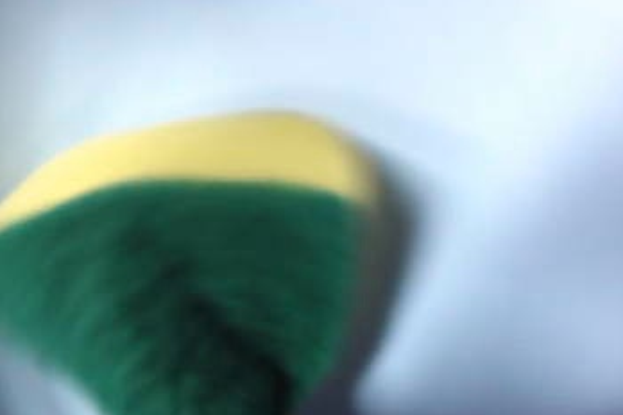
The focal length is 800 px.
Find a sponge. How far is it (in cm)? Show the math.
Location: (169, 262)
Edge pixels: (89, 393), (307, 118)
Size in the image = √((307 − 89)² + (393 − 118)²) = 351 px
Real size ≈ 5.9 cm
Depth = focal length × real size / size in the image = 800 × 5.9 / 351 = 13.4 cm
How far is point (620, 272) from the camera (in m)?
0.122
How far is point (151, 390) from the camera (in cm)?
12.3
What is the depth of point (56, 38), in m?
0.156
